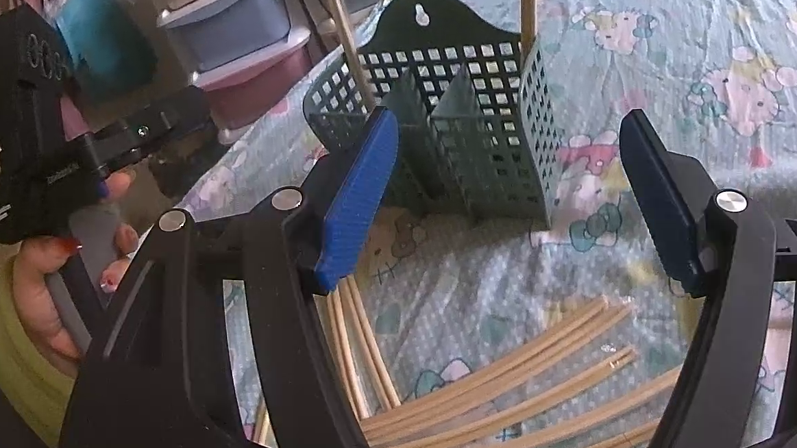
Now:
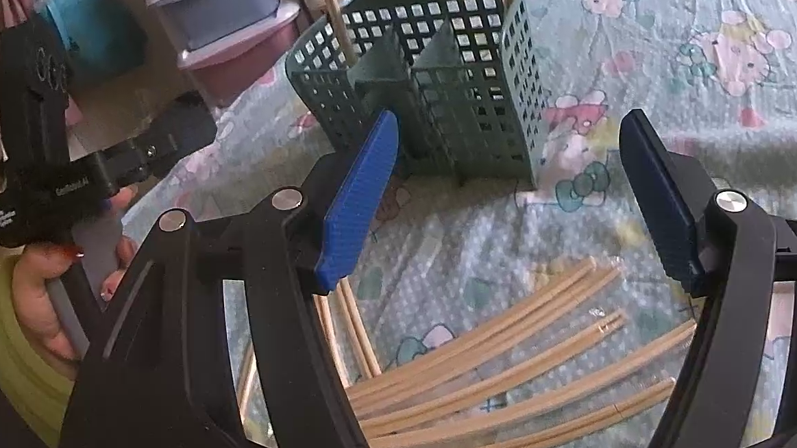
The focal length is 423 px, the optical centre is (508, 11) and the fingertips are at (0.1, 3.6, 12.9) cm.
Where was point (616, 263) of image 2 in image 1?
[628, 302]
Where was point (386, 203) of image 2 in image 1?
[402, 239]
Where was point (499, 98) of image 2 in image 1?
[515, 145]
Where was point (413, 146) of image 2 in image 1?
[428, 185]
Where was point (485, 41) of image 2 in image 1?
[501, 85]
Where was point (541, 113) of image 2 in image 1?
[555, 154]
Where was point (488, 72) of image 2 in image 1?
[506, 122]
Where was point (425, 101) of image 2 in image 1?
[442, 146]
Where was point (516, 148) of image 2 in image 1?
[531, 191]
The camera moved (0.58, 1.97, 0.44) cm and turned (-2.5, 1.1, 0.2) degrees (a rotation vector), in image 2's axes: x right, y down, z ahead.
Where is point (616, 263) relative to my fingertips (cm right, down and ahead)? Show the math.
Match in image 1: (628, 302)
Lens distortion: too large to triangulate
Depth ≈ 20.9 cm
Right of the camera ≈ 6.4 cm
Down from the camera ≈ 14.7 cm
From the fingertips = (right, down, depth) − fingertips = (6.4, 14.7, 20.9) − (0.1, 3.6, 12.9) = (6.3, 11.1, 8.0) cm
If I closed now, would that point be between the fingertips? no
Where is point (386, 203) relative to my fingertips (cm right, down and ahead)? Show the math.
Match in image 1: (402, 239)
Lens distortion: too large to triangulate
Depth ≈ 28.7 cm
Right of the camera ≈ -9.2 cm
Down from the camera ≈ 14.6 cm
From the fingertips = (right, down, depth) − fingertips = (-9.2, 14.6, 28.7) − (0.1, 3.6, 12.9) = (-9.3, 11.0, 15.8) cm
If I closed now, would that point be between the fingertips? no
